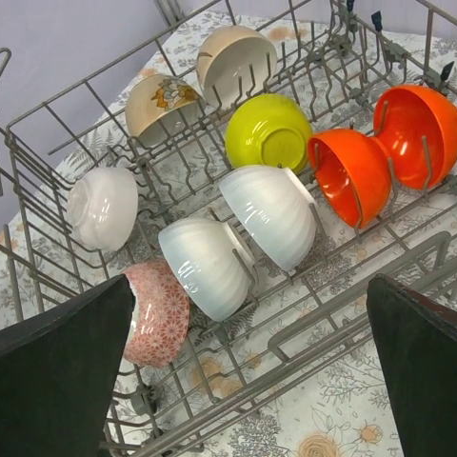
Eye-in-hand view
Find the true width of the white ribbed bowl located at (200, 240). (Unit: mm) Around 75 millimetres
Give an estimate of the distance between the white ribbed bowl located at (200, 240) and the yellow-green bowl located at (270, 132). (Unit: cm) Around 15.8 centimetres
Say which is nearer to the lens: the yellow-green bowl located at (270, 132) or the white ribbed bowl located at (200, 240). The white ribbed bowl
